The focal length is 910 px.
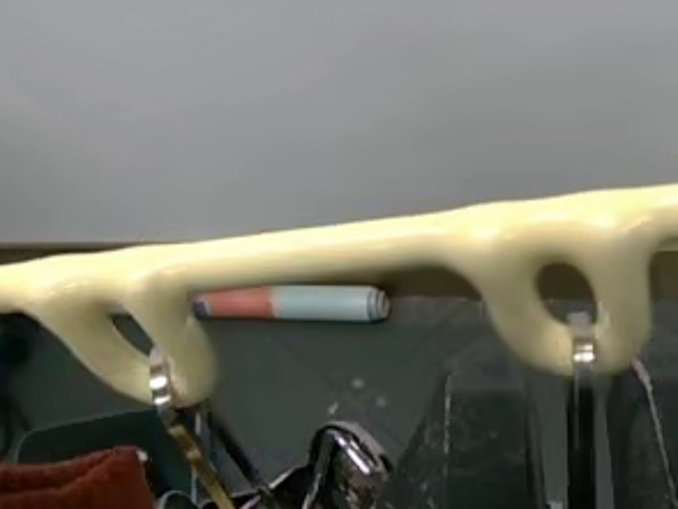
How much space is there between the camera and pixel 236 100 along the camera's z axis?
3.113ft

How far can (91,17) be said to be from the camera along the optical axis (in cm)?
91.2

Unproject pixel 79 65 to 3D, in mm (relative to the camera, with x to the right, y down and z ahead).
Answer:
(-257, -190, 958)

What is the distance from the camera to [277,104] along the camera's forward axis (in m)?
0.942

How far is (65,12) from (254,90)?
0.190 metres

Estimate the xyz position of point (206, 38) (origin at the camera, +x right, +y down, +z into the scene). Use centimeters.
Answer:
(-12.4, -20.8, 89.8)

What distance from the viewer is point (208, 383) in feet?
0.332

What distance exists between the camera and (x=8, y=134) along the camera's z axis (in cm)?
105.7

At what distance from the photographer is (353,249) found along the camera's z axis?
0.290 ft

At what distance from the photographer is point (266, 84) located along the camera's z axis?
3.032ft

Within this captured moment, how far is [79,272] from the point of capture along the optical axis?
95 millimetres
